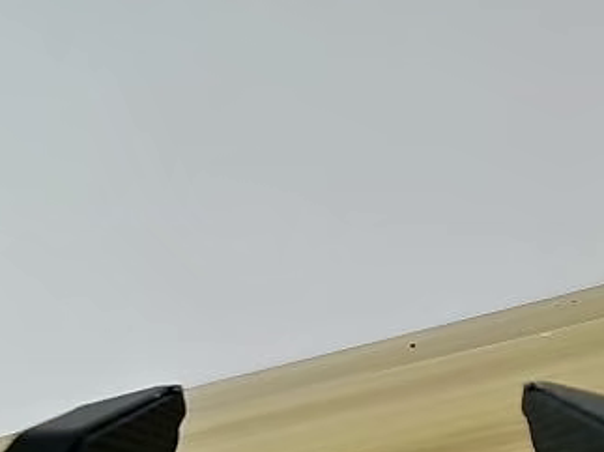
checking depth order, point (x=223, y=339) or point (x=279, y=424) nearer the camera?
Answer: Point (x=279, y=424).
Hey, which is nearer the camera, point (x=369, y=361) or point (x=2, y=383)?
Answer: Point (x=369, y=361).
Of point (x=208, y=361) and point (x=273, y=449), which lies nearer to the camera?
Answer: Point (x=273, y=449).
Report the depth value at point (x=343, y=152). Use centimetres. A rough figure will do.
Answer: 56cm.
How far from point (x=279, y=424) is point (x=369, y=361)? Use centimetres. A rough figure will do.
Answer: 13cm.
